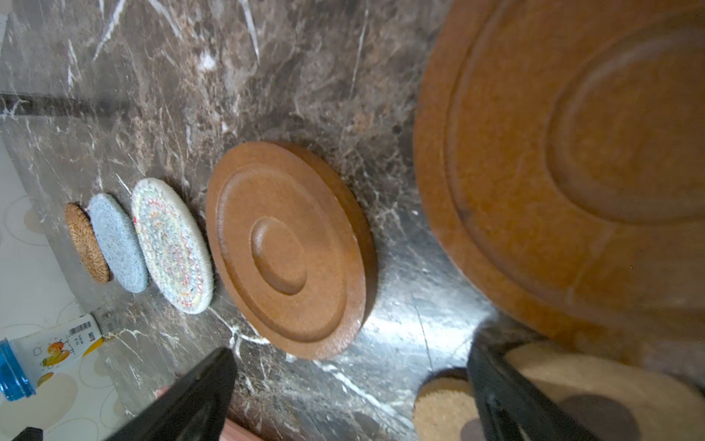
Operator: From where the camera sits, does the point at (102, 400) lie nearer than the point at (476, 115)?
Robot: no
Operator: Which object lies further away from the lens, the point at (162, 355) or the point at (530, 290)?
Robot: the point at (162, 355)
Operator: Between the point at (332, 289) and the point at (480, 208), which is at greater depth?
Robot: the point at (332, 289)
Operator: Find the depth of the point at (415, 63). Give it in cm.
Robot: 8.0 cm
